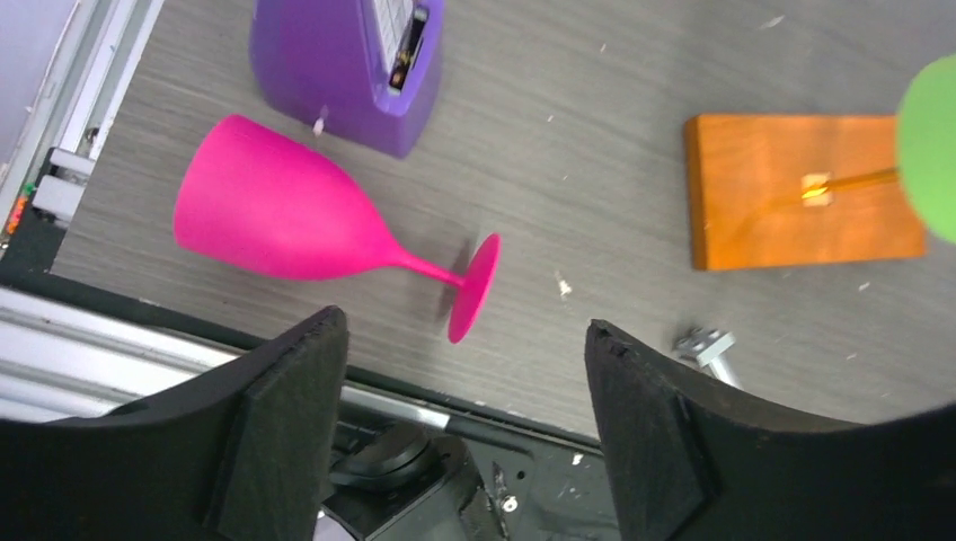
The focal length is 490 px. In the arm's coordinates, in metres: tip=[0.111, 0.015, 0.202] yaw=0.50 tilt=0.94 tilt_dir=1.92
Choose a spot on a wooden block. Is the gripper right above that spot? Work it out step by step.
Wooden block: pixel (754, 152)
Spot straight below the gripper: (414, 311)
Gap right in the image: about 0.262 m
Gap up in the image: about 0.122 m
Image right, in the arm's axes = (cos(yaw), sin(yaw)) = (cos(0.50), sin(0.50)) = (0.878, 0.479)
Image up, in the arm's axes = (-sin(yaw), cos(yaw)) = (-0.479, 0.878)
Move = gap right * image right + gap up * image up = 0.262 * (0.878, 0.479) + 0.122 * (-0.479, 0.878) = (0.172, 0.233) m
New position = tip + move = (0.111, 0.015) + (0.172, 0.233) = (0.283, 0.248) m
Length of the move = sqrt(0.172^2 + 0.233^2) = 0.290 m
Lined up (within 0.02 m)? 0.290 >= 0.02, so no
